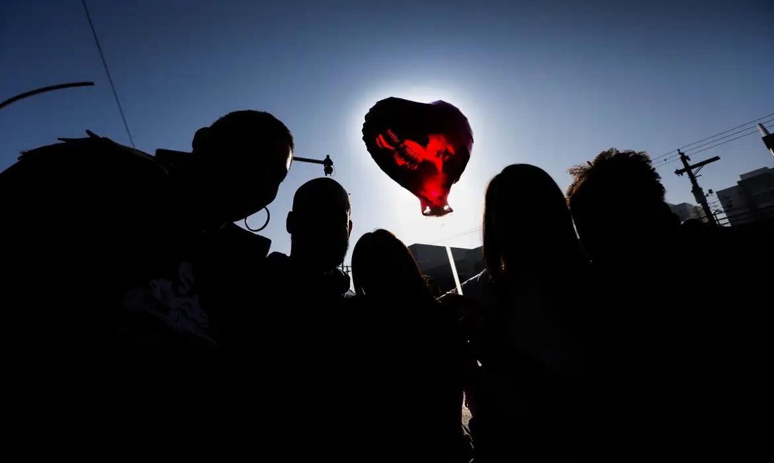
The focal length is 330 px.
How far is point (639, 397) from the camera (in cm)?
77.7
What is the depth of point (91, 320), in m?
0.55
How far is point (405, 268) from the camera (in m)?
1.00
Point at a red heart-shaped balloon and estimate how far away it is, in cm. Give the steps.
Pixel: (420, 147)
Edges: (380, 100), (451, 210)
Size in pixels = sqrt((451 - 380)^2 + (210 - 100)^2) = 131 px
Physical size ≈ 44.0 cm
Depth = focal length * physical size / size in pixels = 330 * 44.0 / 131 = 110.8 cm
